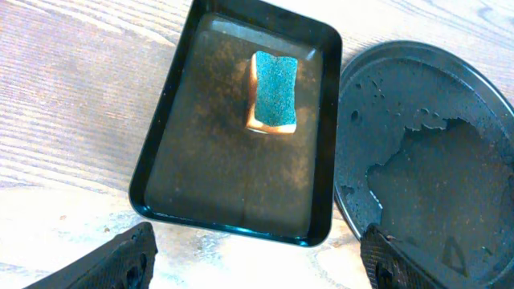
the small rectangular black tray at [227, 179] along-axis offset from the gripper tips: 15.9 cm
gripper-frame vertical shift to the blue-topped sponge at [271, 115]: 2.3 cm down
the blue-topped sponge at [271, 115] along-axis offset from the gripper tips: 19.6 cm
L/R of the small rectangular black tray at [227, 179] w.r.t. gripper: left
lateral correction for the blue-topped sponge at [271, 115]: right
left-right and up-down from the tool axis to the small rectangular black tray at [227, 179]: 3.2 cm left, 8.0 cm down
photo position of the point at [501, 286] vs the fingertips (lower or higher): lower
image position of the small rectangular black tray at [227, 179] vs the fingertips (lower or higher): higher
